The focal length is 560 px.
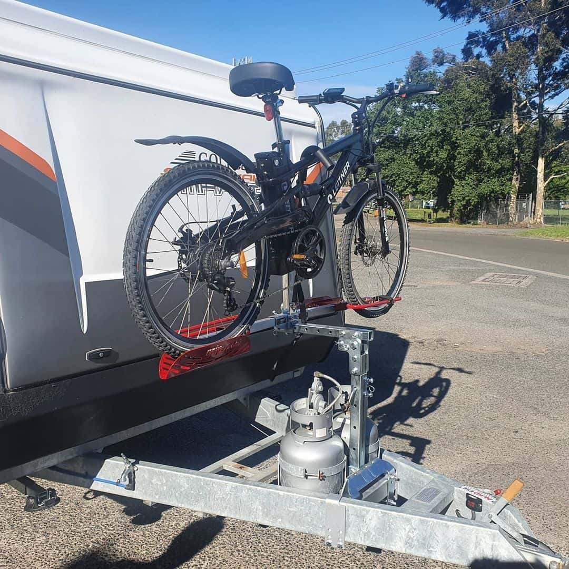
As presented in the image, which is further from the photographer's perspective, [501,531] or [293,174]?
[293,174]

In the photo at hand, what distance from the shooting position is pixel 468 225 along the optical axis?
37562 millimetres

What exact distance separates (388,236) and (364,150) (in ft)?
2.16

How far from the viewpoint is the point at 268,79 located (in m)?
3.05

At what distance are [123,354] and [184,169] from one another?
0.95 meters

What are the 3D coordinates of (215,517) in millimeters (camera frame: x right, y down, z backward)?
(-424, 1424, -3418)

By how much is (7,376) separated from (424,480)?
2.02 metres

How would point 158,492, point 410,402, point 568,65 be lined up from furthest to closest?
point 568,65 → point 410,402 → point 158,492

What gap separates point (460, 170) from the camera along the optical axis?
36344 mm

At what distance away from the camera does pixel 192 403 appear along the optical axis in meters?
3.28

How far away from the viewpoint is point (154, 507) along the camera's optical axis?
3.24 metres

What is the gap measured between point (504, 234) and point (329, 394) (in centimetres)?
2852

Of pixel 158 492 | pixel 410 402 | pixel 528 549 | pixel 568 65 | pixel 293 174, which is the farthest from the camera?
pixel 568 65

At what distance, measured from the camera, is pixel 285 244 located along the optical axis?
3.30 meters

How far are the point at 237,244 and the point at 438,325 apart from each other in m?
6.40

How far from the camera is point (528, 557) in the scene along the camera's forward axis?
2070 mm

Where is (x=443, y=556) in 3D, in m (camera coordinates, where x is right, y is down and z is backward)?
(0.63, 1.07, -2.21)

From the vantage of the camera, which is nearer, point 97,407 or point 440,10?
point 97,407

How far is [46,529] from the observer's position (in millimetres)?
3227

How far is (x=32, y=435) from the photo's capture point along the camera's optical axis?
7.91 ft

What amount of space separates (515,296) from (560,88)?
29.0 meters

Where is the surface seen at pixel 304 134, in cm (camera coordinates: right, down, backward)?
(14, -108, -402)

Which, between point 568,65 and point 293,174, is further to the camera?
point 568,65
